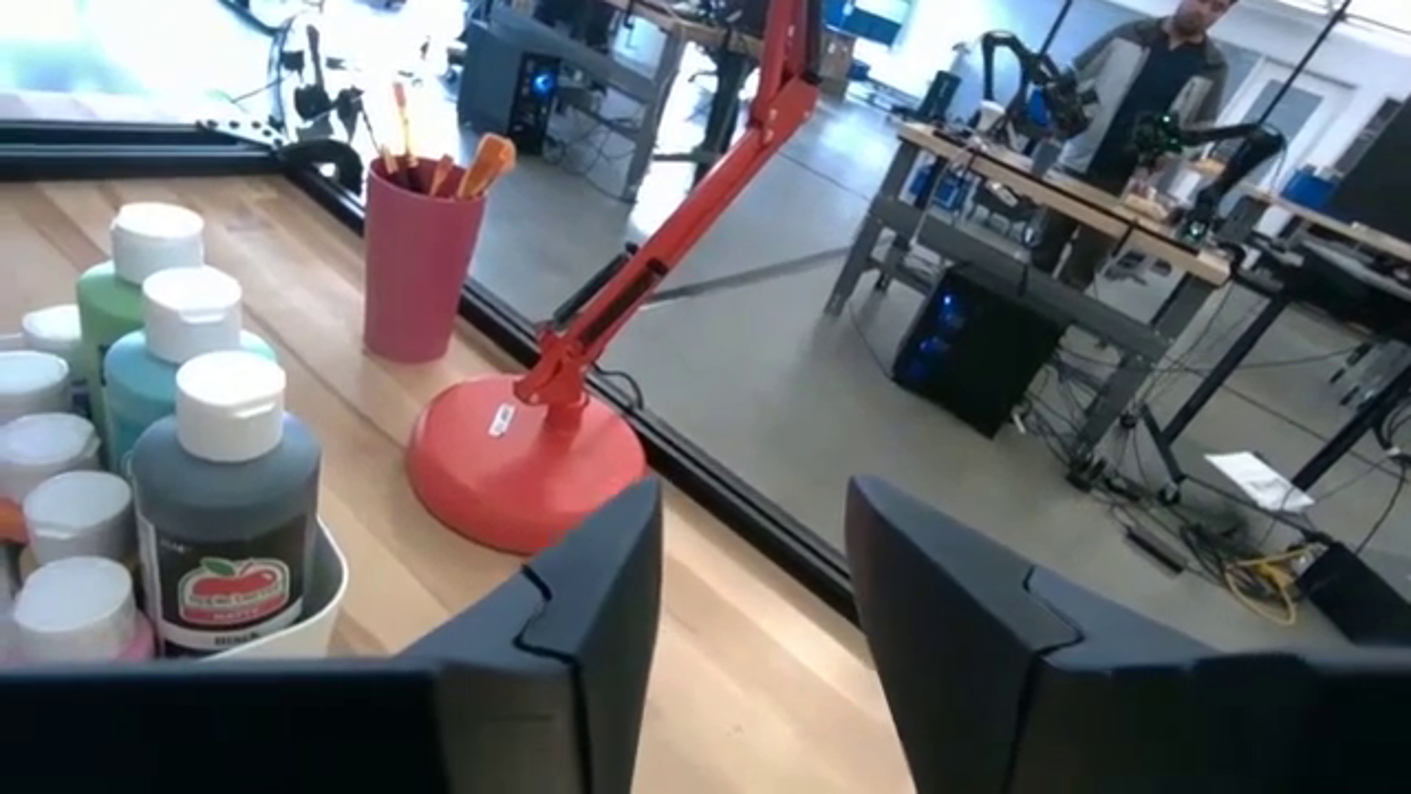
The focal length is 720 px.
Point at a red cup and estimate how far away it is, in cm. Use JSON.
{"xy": [419, 230], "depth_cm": 46.1}
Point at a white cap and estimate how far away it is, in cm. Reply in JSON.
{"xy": [232, 378], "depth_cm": 20.6}
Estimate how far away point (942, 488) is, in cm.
224.4
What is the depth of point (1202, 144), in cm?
266.4
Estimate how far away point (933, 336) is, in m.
2.629
